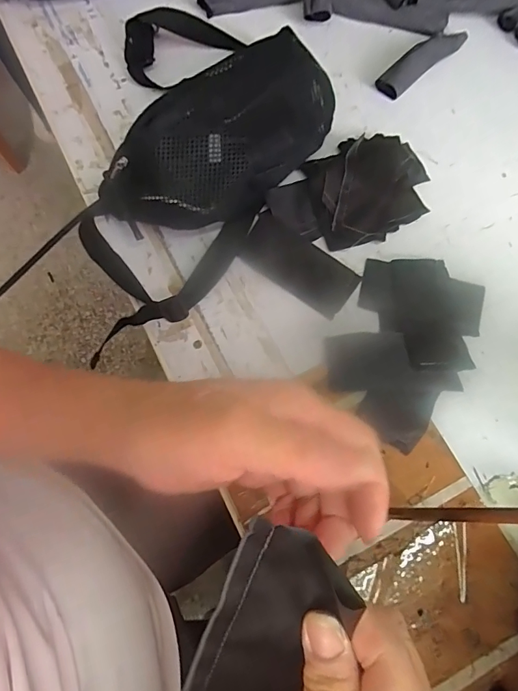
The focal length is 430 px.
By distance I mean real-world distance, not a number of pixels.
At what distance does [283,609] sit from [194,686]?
0.064 meters

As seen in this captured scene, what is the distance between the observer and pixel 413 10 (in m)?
0.531

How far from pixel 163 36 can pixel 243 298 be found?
0.359 metres

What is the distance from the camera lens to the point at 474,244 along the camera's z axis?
17.20 inches

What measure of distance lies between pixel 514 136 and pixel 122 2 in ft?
1.691

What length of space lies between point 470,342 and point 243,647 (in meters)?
0.320

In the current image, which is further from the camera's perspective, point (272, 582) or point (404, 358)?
point (404, 358)

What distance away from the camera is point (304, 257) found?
0.420 meters

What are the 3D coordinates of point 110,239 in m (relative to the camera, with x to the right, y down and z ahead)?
(-0.145, -0.104, 0.416)

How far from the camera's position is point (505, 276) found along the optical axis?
425 mm

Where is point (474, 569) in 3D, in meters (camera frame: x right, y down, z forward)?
(0.164, 0.171, 0.325)

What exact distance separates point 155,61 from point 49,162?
3.467 feet

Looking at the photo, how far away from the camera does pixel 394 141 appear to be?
46.8 centimetres

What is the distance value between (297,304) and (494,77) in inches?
15.71

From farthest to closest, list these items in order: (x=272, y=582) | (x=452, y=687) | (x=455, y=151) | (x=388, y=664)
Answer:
(x=455, y=151) > (x=452, y=687) > (x=272, y=582) > (x=388, y=664)

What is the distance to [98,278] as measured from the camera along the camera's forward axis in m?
1.287

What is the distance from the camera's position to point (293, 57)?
435 millimetres

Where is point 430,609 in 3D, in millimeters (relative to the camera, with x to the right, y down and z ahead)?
(127, 196, 315)

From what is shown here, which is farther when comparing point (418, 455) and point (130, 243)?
point (130, 243)

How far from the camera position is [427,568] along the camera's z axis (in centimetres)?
32.3

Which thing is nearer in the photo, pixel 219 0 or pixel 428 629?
pixel 428 629

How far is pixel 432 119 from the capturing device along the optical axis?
0.488 m

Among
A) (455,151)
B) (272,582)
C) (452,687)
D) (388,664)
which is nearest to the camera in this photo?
(388,664)
